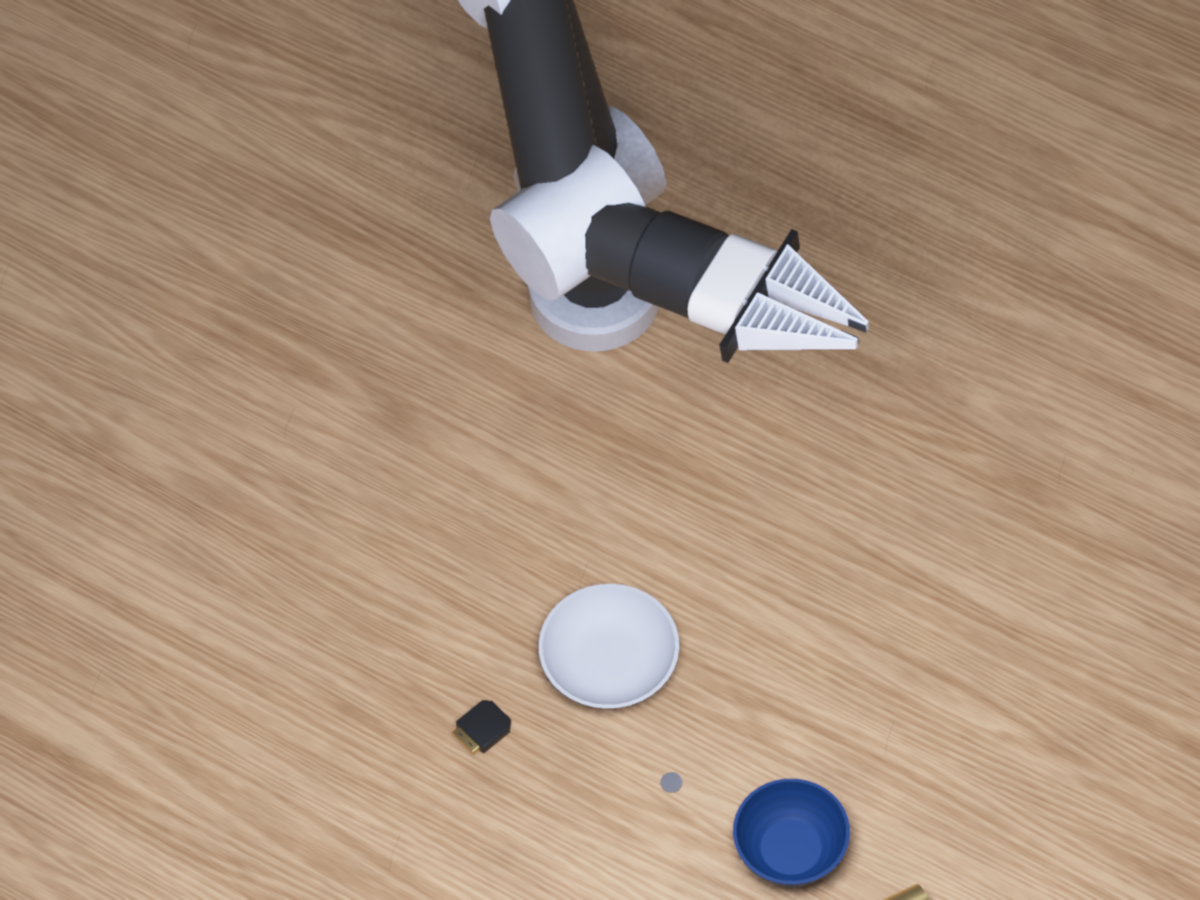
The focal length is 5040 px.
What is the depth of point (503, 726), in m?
4.030
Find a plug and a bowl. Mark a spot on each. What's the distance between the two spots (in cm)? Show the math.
Plug: pixel (482, 727), depth ≈ 403.0 cm
Bowl: pixel (791, 832), depth ≈ 398.5 cm
Difference in the image plane ≈ 25.8 cm
Depth difference = 403.0 - 398.5 = 4.5 cm
Total distance = √(difference in the image plane² + depth difference²) = √(25.8² + 4.5²) = 26.2 cm
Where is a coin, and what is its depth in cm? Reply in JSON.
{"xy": [671, 782], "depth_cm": 401.2}
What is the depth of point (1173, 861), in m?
3.969
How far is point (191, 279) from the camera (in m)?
4.261
